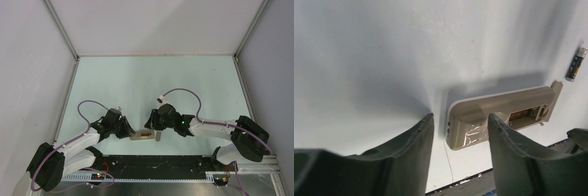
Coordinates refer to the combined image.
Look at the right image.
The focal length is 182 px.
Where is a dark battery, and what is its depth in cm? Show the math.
Pixel: (576, 64)
Endpoints: (567, 80), (583, 47)
Apparent size = sqrt((583 - 567)^2 + (80 - 47)^2) = 37 px
Physical size: about 4.3 cm
Depth = focal length * physical size / apparent size = 182 * 4.3 / 37 = 21.2 cm
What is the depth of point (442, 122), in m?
0.161
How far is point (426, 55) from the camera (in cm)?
12.4
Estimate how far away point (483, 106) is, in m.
0.154
